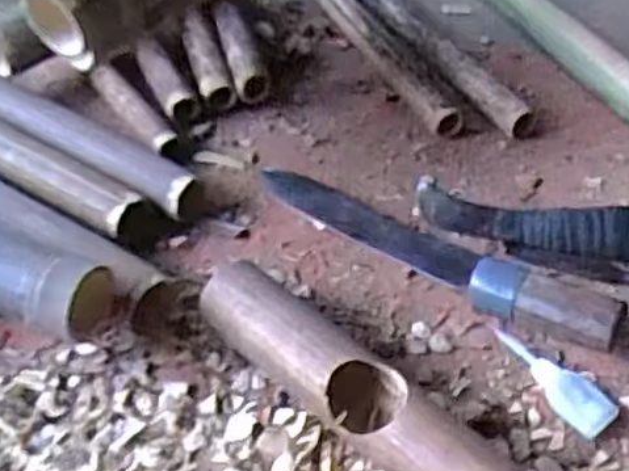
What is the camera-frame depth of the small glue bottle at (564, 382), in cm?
58.3
